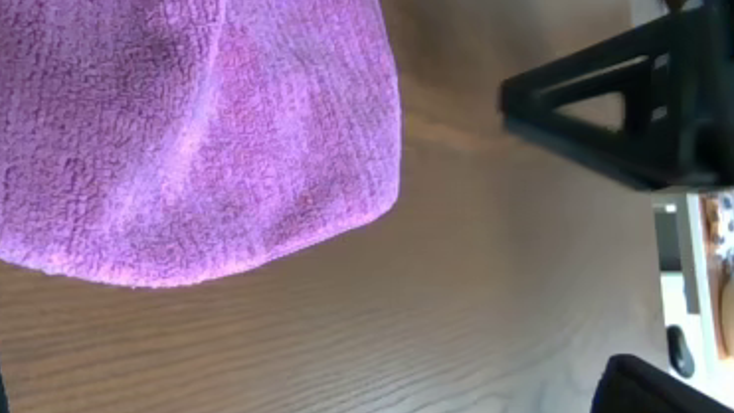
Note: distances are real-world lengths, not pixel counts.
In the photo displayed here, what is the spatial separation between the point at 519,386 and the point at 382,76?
0.938 ft

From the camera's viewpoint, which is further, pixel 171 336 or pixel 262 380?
pixel 262 380

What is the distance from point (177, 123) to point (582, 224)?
1.787 ft

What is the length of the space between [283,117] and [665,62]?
0.161 m

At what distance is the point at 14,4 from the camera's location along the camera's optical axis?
18.0cm

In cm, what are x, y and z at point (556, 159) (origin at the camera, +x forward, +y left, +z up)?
(63.2, -17.7, 4.6)

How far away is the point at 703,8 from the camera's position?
25.3 centimetres

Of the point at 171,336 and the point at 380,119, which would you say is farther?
the point at 380,119

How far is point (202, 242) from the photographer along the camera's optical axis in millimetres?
250

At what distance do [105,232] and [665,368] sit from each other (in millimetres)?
905

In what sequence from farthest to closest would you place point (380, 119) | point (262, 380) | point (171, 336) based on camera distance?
point (380, 119), point (262, 380), point (171, 336)

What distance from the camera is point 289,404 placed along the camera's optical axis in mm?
299

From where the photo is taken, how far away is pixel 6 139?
179 mm

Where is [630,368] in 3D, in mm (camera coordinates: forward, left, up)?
(92, -35, -22)

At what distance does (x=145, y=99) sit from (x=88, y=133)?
24 mm

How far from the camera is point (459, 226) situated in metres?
0.455

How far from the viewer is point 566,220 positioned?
64.4 centimetres

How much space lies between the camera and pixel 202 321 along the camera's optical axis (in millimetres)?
258

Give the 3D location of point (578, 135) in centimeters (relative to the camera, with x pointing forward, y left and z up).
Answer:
(29.1, -9.1, 3.2)

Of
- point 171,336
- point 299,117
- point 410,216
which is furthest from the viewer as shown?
point 410,216

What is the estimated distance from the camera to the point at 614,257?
2.532ft

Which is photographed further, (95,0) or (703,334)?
(703,334)

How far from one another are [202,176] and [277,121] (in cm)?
5.4
